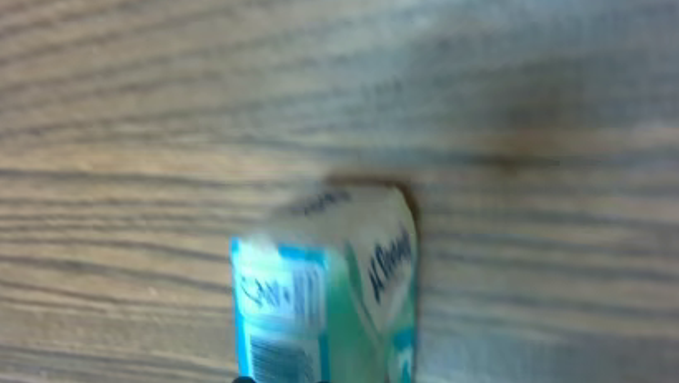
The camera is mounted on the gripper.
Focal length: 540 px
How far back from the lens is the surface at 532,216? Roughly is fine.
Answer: 0.14 m
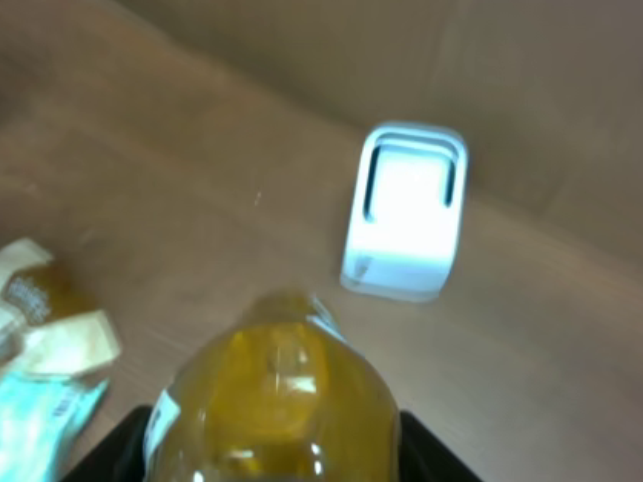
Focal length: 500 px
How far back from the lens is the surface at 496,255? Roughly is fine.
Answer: 0.49 m
